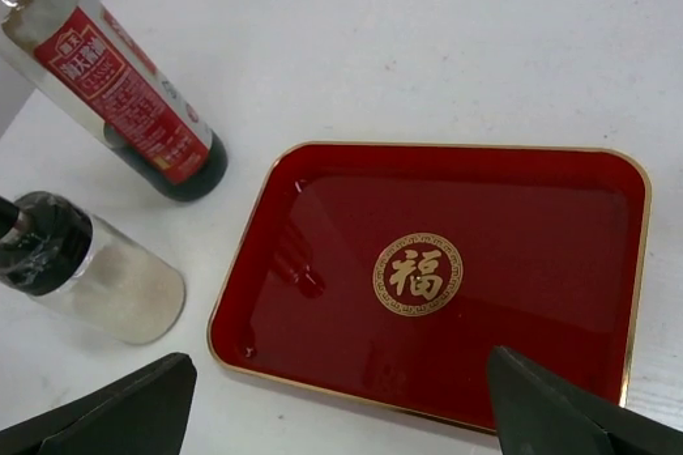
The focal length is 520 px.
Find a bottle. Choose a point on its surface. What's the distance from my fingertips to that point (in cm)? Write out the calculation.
Where the fingertips would meet: pixel (338, 361), depth ≈ 14.9 cm
Bottle: pixel (112, 86), depth ≈ 31.0 cm
Forward = object depth - fingertip depth = 31.0 - 14.9 = 16.1 cm
Right of the fingertips ≈ -14.3 cm
Down from the fingertips ≈ -14.6 cm
Distance = √(forward² + right² + down²) = √(16.1² + (-14.3)² + (-14.6)²) = 26.0 cm
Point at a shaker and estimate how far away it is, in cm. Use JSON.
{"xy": [68, 266], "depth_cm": 28.6}
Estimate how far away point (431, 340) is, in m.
0.293
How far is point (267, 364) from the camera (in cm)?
32.4
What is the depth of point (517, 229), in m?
0.303
